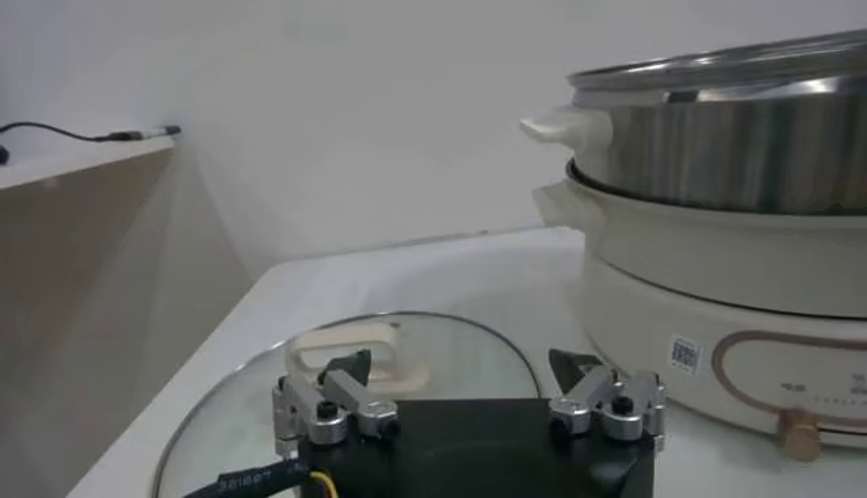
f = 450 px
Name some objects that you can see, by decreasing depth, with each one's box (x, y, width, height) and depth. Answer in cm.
1. glass pot lid: [152, 311, 389, 187], 40.2 cm
2. white electric cooker: [522, 31, 345, 429], 23.5 cm
3. stainless steel steamer pot: [522, 30, 345, 185], 20.6 cm
4. glass pot lid: [569, 30, 298, 62], 18.4 cm

